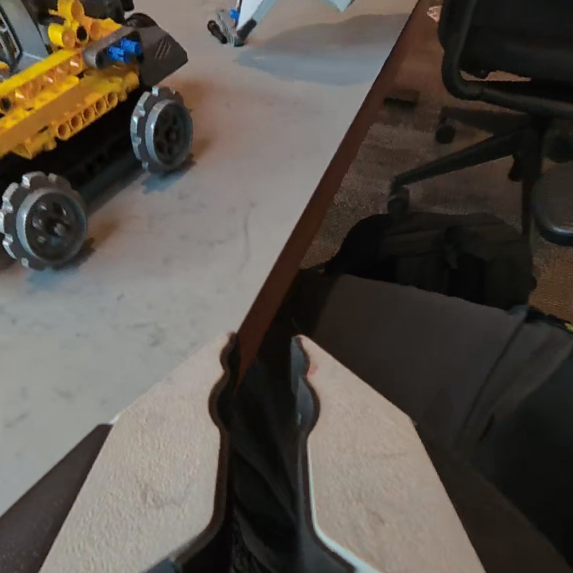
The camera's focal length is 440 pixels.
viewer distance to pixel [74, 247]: 20 cm
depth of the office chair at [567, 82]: 98 cm
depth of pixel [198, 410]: 9 cm
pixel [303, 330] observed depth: 33 cm
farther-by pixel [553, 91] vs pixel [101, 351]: 85 cm
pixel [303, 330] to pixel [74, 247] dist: 17 cm
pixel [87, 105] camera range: 22 cm
